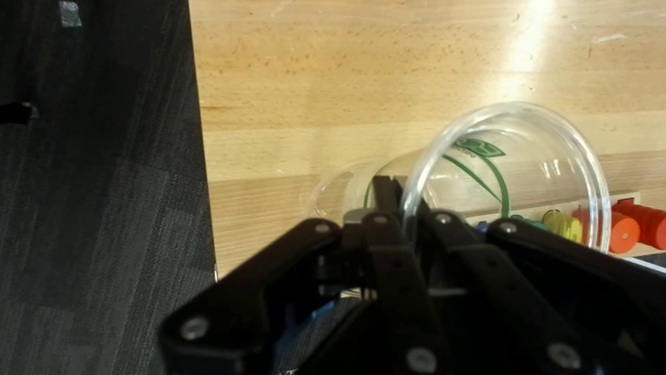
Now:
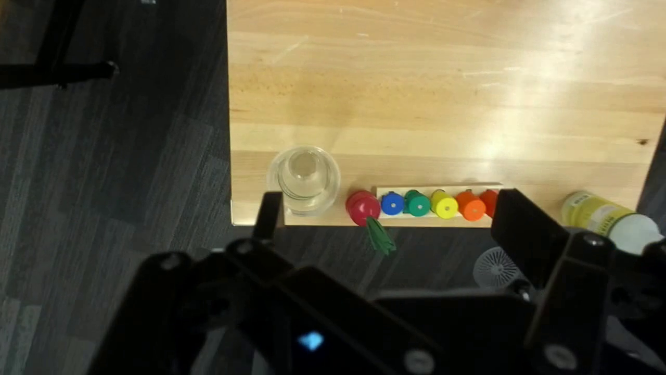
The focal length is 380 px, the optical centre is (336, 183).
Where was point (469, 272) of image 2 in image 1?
hidden
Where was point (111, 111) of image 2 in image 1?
[30, 166]
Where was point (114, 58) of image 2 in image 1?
[30, 98]
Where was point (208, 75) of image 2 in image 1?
[157, 109]
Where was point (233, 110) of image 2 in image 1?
[207, 109]
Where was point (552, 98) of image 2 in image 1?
out of view
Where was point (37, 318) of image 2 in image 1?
out of view
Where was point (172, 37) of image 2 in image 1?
[107, 66]
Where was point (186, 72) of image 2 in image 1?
[128, 108]
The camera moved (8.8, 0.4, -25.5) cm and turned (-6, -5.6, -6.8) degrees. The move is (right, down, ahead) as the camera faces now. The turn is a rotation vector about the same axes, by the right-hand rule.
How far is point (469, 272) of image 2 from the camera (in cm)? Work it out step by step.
Match in image 1: hidden, so can't triangulate
Depth ≈ 179.0 cm
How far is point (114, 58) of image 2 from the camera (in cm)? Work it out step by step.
Match in image 1: (30, 98)
Lens distortion: small
With the camera's turn undone = (30, 98) rotated by (6, 5.6, 6.8) degrees = (92, 30)
Shift in y = 30 − 58 = -28 px
Pixels from centre = 30 − 183 = -153 px
Depth = (focal length × move down − pixels from centre × move ahead) / shift = (380 × 0.4 − (-153) × (-25.5)) / (-28) = (152 − 3901.5) / (-28) = -3749.5 / (-28) = 133.9 cm
